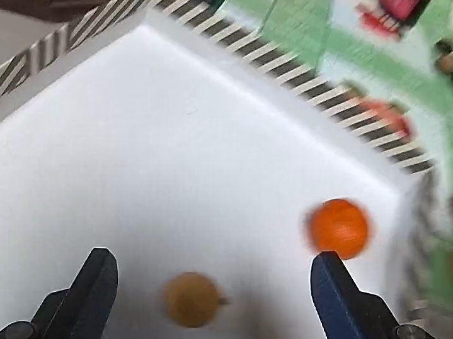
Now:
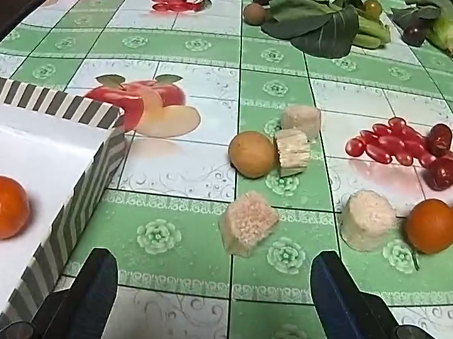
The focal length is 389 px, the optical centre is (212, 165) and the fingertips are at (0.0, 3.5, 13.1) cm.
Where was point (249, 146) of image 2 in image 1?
out of view
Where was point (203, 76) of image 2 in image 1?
[422, 114]
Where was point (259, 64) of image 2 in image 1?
out of view
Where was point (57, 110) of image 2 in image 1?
[361, 128]
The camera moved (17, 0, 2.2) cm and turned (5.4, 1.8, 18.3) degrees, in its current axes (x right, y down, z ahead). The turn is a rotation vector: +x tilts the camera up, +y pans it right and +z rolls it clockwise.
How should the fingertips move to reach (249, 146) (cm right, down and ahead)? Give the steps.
Match in image 1: out of view, so can't triangulate
Depth by eye ~ 22.1 cm
Right of the camera = (x - centre x) * depth / focal length = (249 - 212) * 22.1 / 389 = 2.1 cm
Down from the camera = (y - centre y) * depth / focal length = (146 - 165) * 22.1 / 389 = -1.1 cm
From the fingertips = (right, down, depth) - fingertips = (2.1, -1.1, 22.1) - (0.0, 3.5, 13.1) = (2.1, -4.6, 9.0) cm
Between the fingers? no
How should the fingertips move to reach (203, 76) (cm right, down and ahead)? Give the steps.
Match in image 1: (422, 114)
Lens distortion: too large to triangulate
Depth by eye ~ 30.8 cm
Right of the camera ~ -0.8 cm
Down from the camera ~ -7.2 cm
From the fingertips = (right, down, depth) - fingertips = (-0.8, -7.2, 30.8) - (0.0, 3.5, 13.1) = (-0.8, -10.7, 17.7) cm
Between the fingers? no
